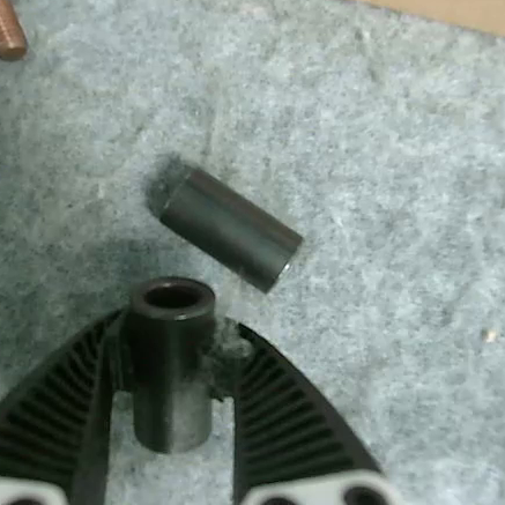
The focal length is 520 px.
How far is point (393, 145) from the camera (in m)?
0.149
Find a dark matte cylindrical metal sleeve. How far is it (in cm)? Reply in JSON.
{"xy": [213, 216], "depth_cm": 12.6}
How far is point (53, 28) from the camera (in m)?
0.150
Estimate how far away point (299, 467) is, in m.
0.081
